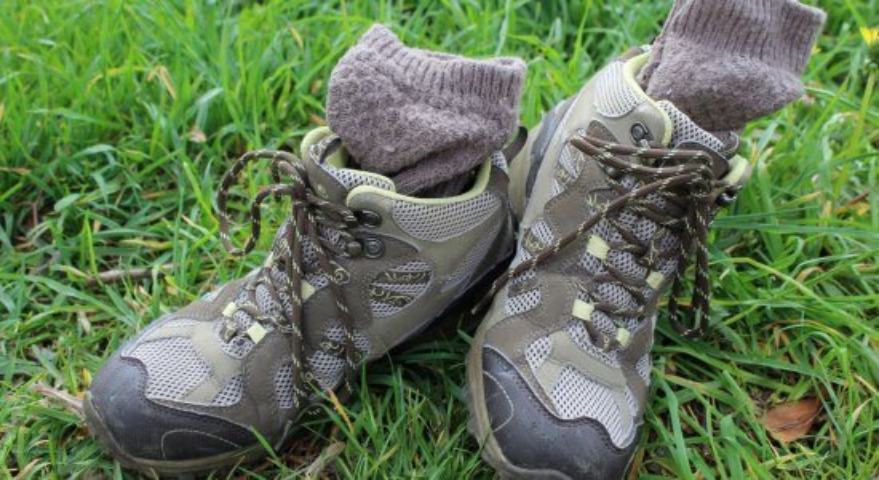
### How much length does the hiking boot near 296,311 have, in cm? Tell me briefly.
Taking its longest dimension, the hiking boot near 296,311 measures about 27.2 centimetres.

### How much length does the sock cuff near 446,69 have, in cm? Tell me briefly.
Taking its longest dimension, the sock cuff near 446,69 measures about 9.3 centimetres.

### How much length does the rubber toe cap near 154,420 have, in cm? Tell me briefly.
Taking its longest dimension, the rubber toe cap near 154,420 measures about 9.0 centimetres.

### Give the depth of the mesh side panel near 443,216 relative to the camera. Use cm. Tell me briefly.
From the lens, the mesh side panel near 443,216 is about 80.8 centimetres away.

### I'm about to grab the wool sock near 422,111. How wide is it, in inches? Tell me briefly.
The real width of the wool sock near 422,111 is roughly 4.1 inches.

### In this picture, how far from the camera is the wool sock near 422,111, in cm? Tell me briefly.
From the lens, the wool sock near 422,111 is about 79.7 centimetres away.

